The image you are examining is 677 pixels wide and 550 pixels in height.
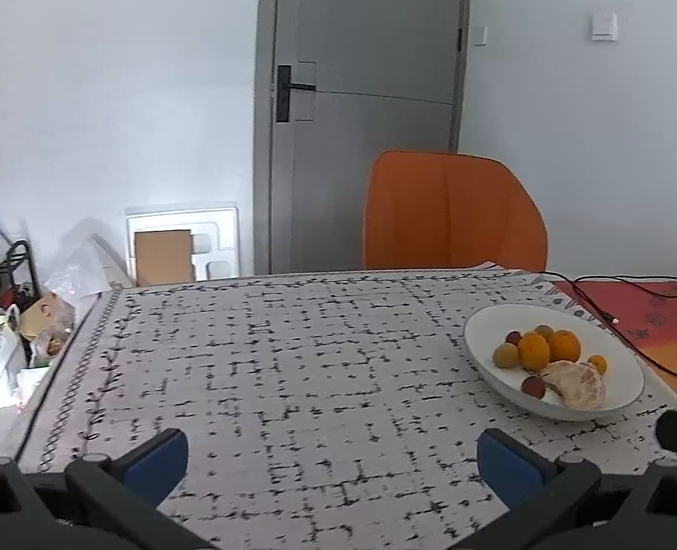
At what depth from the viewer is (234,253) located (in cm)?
180.0

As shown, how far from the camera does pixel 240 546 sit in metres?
0.235

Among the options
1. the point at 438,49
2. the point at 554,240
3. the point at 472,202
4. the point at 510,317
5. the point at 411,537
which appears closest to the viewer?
the point at 411,537

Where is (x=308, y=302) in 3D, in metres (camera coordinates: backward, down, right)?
(-0.558, 0.034, -0.037)

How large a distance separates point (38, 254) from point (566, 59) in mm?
2137

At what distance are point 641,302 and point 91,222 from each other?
1859 mm

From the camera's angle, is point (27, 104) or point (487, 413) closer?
point (487, 413)

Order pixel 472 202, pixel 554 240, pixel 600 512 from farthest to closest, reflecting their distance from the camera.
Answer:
pixel 554 240 > pixel 472 202 > pixel 600 512

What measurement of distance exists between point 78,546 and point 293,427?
30.7 centimetres

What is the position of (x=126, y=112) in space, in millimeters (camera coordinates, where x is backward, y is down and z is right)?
(-1518, -662, -822)

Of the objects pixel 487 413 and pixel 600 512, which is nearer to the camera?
pixel 600 512

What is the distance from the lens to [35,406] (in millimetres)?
332

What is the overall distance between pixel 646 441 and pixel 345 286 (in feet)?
1.401

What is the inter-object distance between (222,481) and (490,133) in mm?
1671

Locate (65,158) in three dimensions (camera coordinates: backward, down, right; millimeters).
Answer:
(-1507, -504, -1096)

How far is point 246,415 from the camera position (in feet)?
1.143

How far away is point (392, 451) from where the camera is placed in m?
0.327

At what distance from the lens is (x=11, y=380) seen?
4.187 feet

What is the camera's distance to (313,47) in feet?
5.211

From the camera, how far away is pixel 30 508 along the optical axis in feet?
0.188

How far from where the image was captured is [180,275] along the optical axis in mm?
1732

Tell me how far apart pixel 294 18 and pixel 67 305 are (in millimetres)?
1426

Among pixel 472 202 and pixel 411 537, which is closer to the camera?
pixel 411 537
